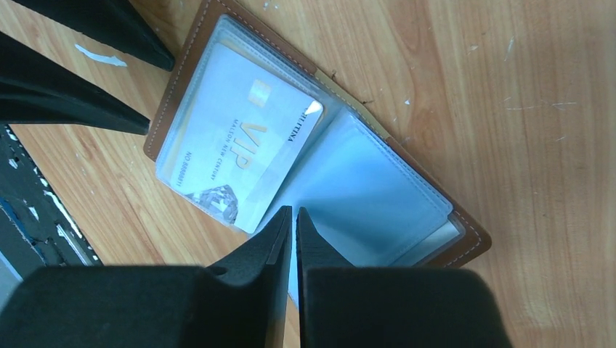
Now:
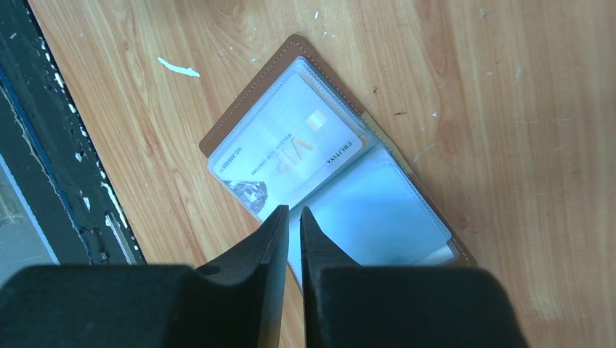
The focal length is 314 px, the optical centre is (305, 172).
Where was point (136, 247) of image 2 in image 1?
[95, 257]
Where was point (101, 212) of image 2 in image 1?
[51, 222]
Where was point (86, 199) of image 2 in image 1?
[32, 208]
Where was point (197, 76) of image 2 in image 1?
[125, 66]
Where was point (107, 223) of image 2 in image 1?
[59, 233]
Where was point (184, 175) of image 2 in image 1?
[130, 180]
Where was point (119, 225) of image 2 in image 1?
[73, 235]
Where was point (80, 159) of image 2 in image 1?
[15, 166]
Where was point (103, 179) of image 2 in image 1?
[45, 187]
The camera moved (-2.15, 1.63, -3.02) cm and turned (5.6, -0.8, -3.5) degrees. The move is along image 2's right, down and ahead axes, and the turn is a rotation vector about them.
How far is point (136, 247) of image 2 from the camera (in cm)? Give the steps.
Same point in image 1: (95, 257)
Lens distortion: small
Corrected for the turn = (95, 257) rotated by (-5.6, 0.8, 3.5) degrees = (89, 277)
Shift in x = 89 - 136 = -47 px
Pixels from centre = 89 - 305 = -216 px
Depth = (focal length × move right - pixels from centre × move ahead) / shift = (314 × (-2.15) - (-216) × (-3.02)) / (-47) = (-675.1 - 652.32) / (-47) = -1327.42 / (-47) = 28.2 cm
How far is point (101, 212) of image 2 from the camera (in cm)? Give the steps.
Same point in image 1: (51, 222)
Lens distortion: small
Corrected for the turn = (51, 222) rotated by (-5.6, 0.8, 3.5) degrees = (50, 238)
Shift in x = 50 - 101 = -51 px
Pixels from centre = 50 - 305 = -255 px
Depth = (focal length × move right - pixels from centre × move ahead) / shift = (314 × (-2.15) - (-255) × (-3.02)) / (-51) = (-675.1 - 770.1) / (-51) = -1445.2 / (-51) = 28.3 cm
